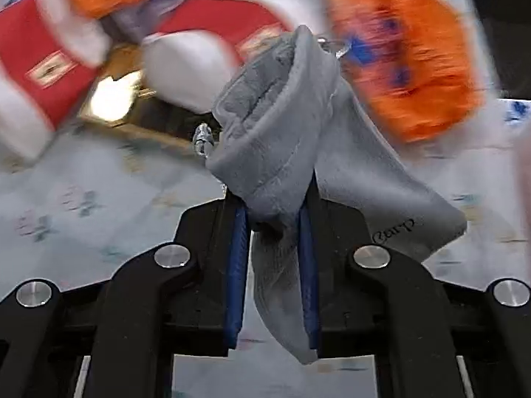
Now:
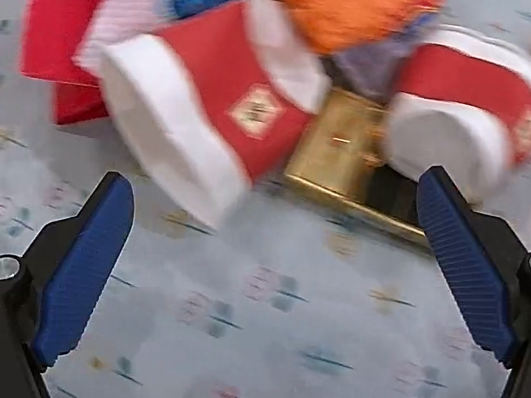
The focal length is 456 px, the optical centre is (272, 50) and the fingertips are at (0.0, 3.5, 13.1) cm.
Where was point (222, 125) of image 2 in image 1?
[23, 84]
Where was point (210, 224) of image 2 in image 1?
[30, 158]
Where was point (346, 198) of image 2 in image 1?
[123, 124]
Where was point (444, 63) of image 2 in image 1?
[194, 7]
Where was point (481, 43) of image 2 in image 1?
out of view
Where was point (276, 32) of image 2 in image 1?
[60, 10]
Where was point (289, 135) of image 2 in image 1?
[82, 84]
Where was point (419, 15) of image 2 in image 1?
out of view
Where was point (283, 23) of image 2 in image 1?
[65, 3]
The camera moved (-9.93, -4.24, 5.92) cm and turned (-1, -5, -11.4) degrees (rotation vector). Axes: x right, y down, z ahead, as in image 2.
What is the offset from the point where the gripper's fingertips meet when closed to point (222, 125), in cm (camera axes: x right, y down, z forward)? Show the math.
Match in image 1: (23, 84)
Lens distortion: too large to triangulate
Depth ≈ 17.5 cm
Right of the camera = (x - centre x) * depth / focal length = (222 - 272) * 17.5 / 456 = -1.9 cm
Down from the camera = (y - centre y) * depth / focal length = (125 - 50) * 17.5 / 456 = 2.9 cm
Offset = (right, down, depth) - fingertips = (-1.9, 2.9, 17.5) - (0.0, 3.5, 13.1) = (-1.9, -0.6, 4.4) cm
Between the fingers? no
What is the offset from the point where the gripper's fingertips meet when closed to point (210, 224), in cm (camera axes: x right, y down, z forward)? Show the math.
Match in image 1: (30, 158)
Lens distortion: too large to triangulate
Depth ≈ 17.3 cm
Right of the camera ≈ -2.5 cm
Down from the camera ≈ 7.0 cm
Offset = (right, down, depth) - fingertips = (-2.5, 7.0, 17.3) - (0.0, 3.5, 13.1) = (-2.5, 3.5, 4.2) cm
Between the fingers? no
